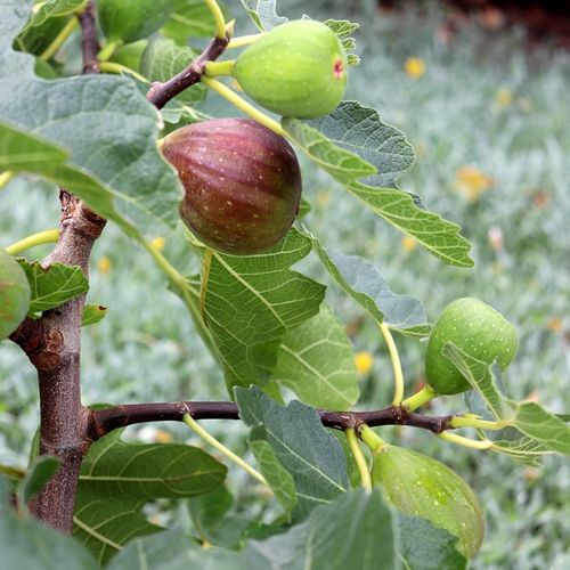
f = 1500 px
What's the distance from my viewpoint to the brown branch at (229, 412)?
51.8 cm from the camera.

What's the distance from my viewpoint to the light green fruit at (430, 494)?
51.2 cm from the camera.

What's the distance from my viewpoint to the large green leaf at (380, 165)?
50.0 cm from the camera.

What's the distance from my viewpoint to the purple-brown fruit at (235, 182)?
47.1 cm from the camera.

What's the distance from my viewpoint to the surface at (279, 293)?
56.7 cm from the camera.

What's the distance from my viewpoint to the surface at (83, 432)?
51.1 cm from the camera.

